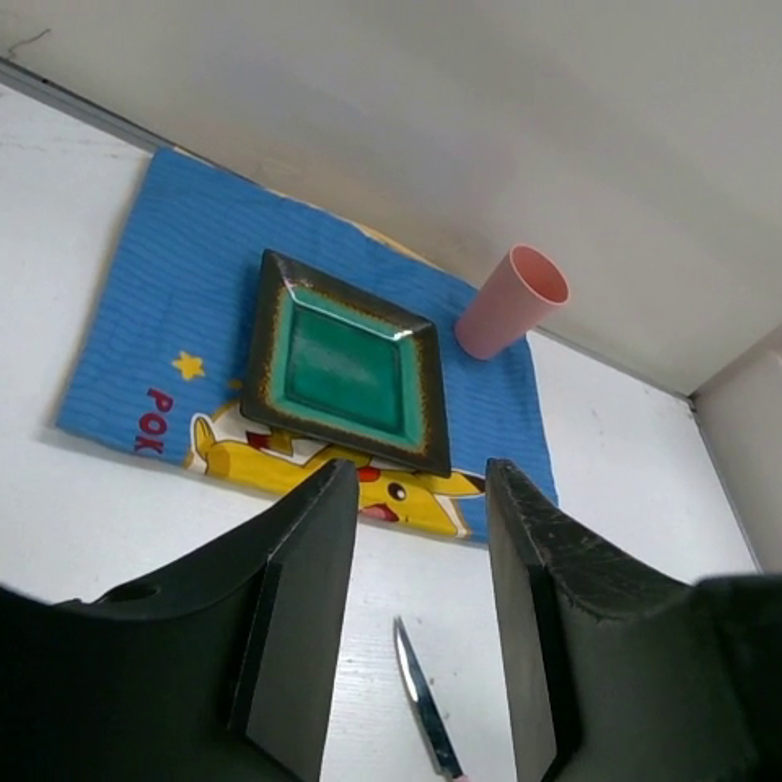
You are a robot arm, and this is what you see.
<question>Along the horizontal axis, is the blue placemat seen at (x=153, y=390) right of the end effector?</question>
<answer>nope</answer>
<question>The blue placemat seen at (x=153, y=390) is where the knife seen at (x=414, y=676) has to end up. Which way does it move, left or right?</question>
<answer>left</answer>
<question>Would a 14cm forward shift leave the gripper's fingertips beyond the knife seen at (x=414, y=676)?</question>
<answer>yep</answer>
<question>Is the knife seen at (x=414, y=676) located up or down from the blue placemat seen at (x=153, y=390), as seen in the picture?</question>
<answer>down</answer>
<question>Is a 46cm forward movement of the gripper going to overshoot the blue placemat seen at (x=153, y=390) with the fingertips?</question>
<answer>yep</answer>
